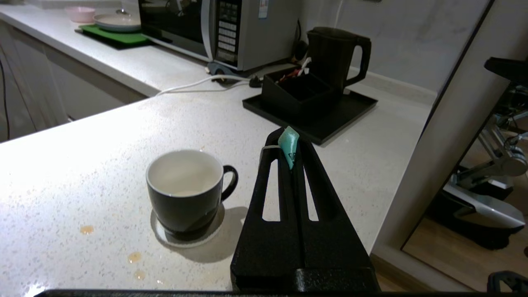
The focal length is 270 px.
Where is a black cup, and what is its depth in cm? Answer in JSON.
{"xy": [186, 172], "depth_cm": 36.1}
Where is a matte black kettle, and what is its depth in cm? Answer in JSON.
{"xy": [332, 41], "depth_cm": 69.8}
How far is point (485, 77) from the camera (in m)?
0.794
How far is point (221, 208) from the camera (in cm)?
39.6
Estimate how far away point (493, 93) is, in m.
0.800
